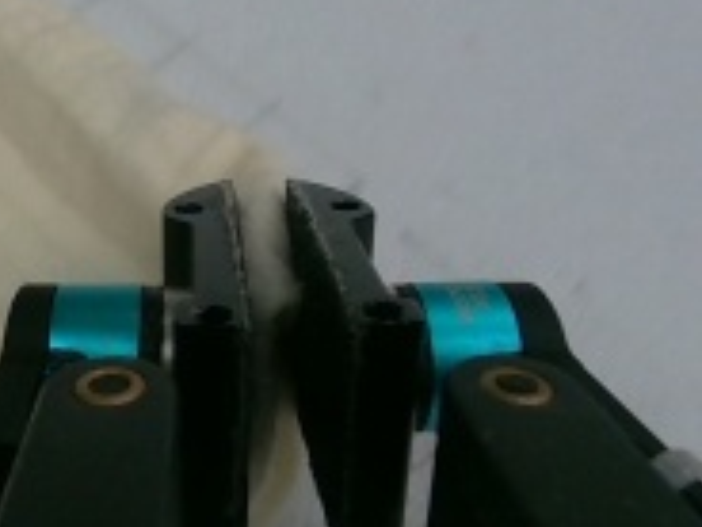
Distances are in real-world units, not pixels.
### What's the length of the vector from the point at (700,196) to the point at (307,43)? No need to be exact.
7 cm

### Which one is less deep in the scene, the point at (211,269) or the point at (280,173)?
the point at (211,269)

### For this image, determine the depth of the point at (307,43). No need to be exact.
15 cm

### the point at (642,9) further than 10 cm from cam
Reply YES or NO.
YES

### What is the depth value of the point at (700,196)? No need to be exact.
15 cm

### which one is more distant the point at (436,345) or the point at (608,124)
the point at (608,124)

### Between the point at (642,9) and the point at (608,124), what's the distance? No need to be exact.
3 cm

